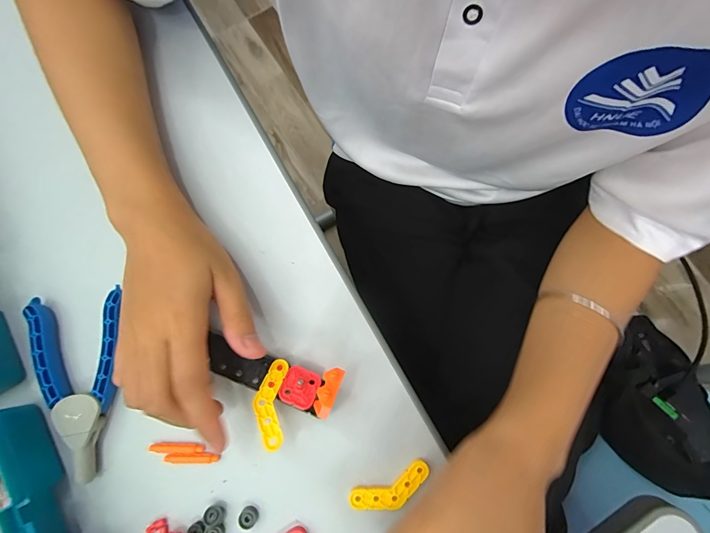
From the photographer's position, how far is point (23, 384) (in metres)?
0.261

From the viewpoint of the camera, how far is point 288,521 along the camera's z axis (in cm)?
24.8

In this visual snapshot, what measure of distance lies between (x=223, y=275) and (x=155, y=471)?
15.2 centimetres

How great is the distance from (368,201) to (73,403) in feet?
1.166

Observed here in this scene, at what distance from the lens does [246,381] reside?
0.254 m

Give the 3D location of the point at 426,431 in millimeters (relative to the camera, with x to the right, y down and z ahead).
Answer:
(53, 120, 260)

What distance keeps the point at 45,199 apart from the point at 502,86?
14.98 inches

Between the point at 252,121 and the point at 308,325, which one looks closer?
the point at 308,325

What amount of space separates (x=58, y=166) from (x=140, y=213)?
168mm

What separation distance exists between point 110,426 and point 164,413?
0.287ft

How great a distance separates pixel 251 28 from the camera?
3.455 ft

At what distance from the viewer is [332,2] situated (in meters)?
0.230

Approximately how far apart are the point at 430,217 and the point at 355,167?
120 mm

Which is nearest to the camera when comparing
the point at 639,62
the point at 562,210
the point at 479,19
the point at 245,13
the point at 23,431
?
the point at 639,62

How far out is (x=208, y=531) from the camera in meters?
0.241

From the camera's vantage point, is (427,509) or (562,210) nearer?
(427,509)

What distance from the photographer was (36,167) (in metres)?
0.320

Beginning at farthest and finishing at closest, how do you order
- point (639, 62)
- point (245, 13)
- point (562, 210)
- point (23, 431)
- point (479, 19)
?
point (245, 13)
point (562, 210)
point (23, 431)
point (479, 19)
point (639, 62)

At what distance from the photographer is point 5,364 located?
255mm

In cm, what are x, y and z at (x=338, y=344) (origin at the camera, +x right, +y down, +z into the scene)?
(-1.2, 5.9, 27.0)

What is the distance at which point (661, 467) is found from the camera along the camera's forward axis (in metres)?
0.482

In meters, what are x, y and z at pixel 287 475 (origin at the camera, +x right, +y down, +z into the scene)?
(-0.048, 0.149, 0.254)

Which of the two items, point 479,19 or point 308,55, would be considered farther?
point 308,55
